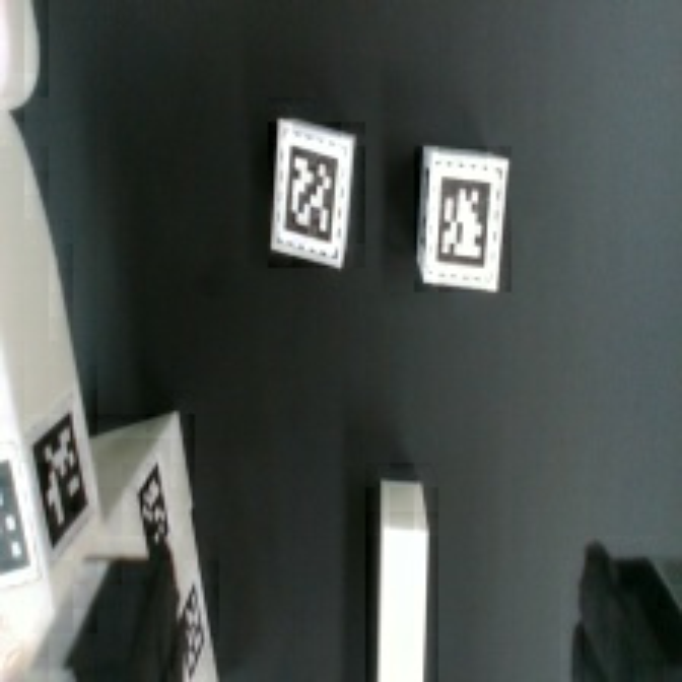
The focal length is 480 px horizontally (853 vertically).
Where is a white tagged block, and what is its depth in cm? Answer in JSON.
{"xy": [315, 175], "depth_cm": 20.0}
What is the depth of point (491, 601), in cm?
25.5
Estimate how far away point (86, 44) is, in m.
0.23
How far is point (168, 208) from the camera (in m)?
0.23
